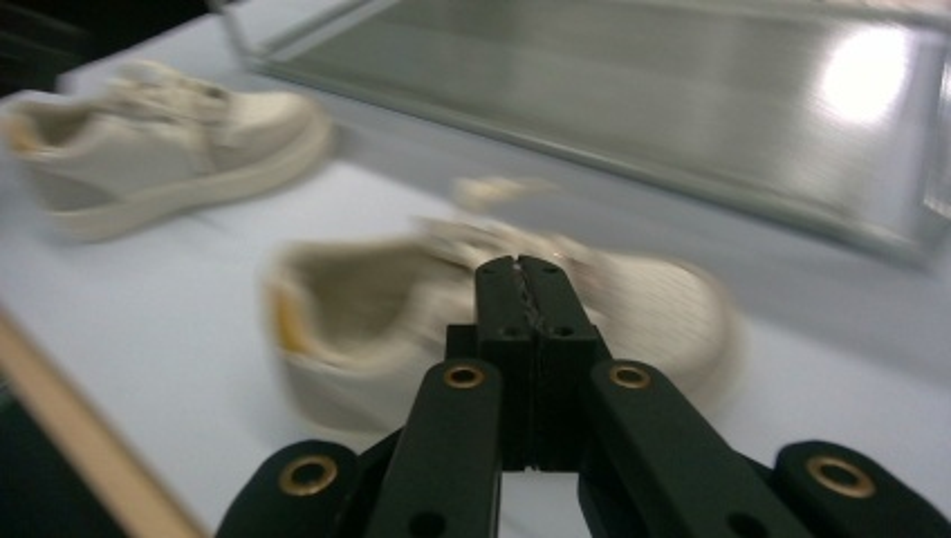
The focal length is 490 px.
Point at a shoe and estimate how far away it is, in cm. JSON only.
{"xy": [176, 144], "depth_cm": 25.5}
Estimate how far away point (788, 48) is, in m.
0.344
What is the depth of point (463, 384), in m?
0.070
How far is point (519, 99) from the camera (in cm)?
33.5
